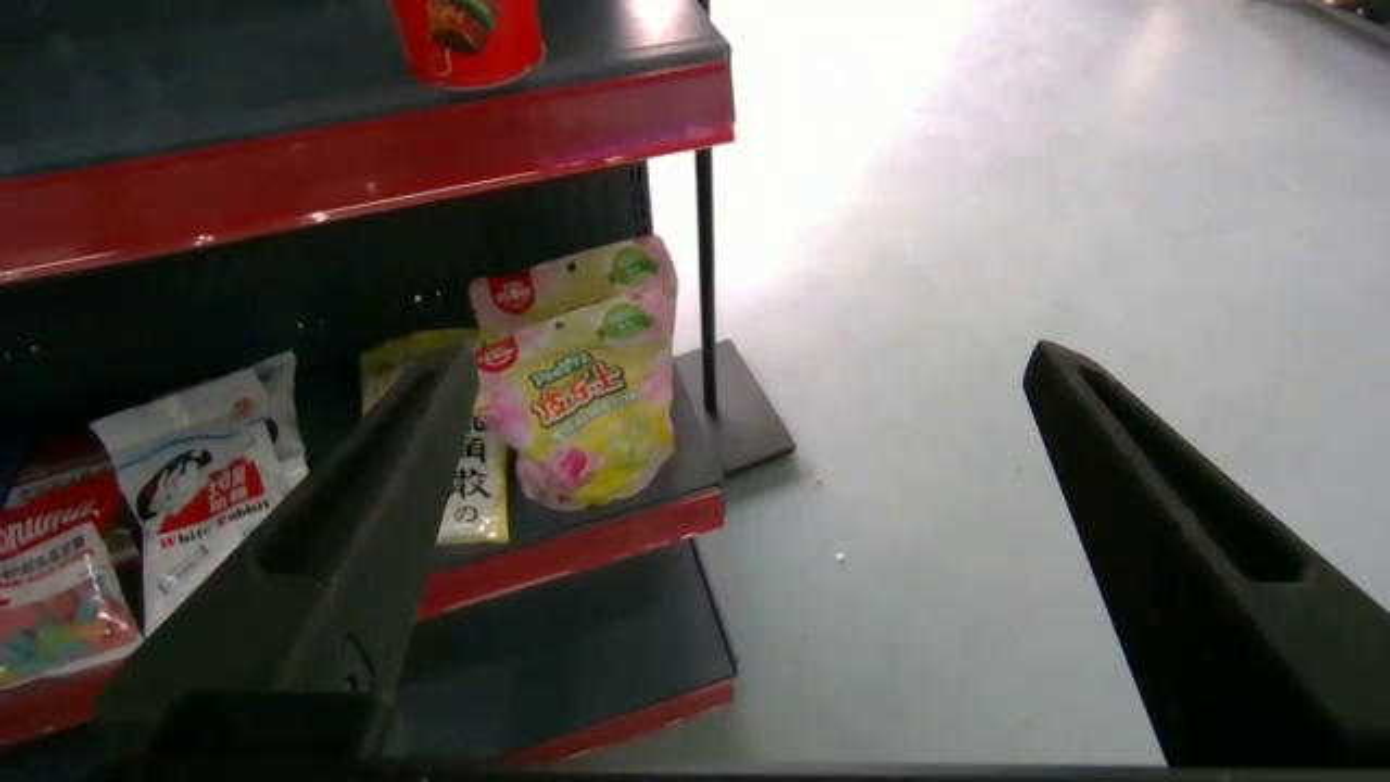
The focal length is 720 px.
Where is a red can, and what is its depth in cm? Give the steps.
Position in the image: (474, 46)
Edge pixels: (405, 44), (541, 44)
Apparent size = 541 - 405 = 136 px
Real size ≈ 6.1 cm
Depth = focal length · real size / apparent size = 720 · 6.1 / 136 = 32.3 cm
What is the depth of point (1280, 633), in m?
0.073
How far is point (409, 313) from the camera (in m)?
0.793
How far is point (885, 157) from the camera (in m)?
1.860
